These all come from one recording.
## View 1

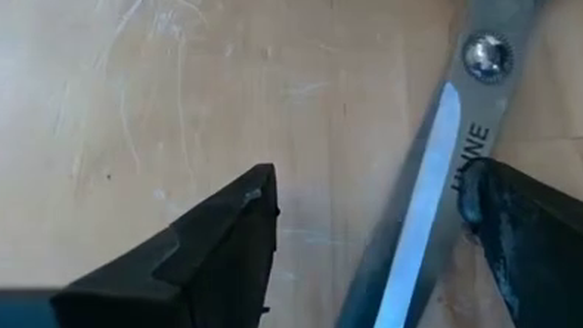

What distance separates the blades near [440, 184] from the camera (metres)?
Roughly 0.099 m
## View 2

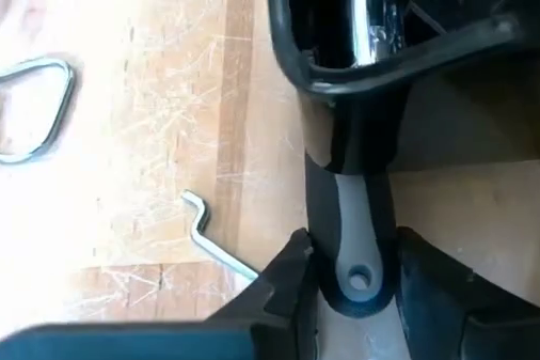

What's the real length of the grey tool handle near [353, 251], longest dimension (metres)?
Roughly 0.037 m
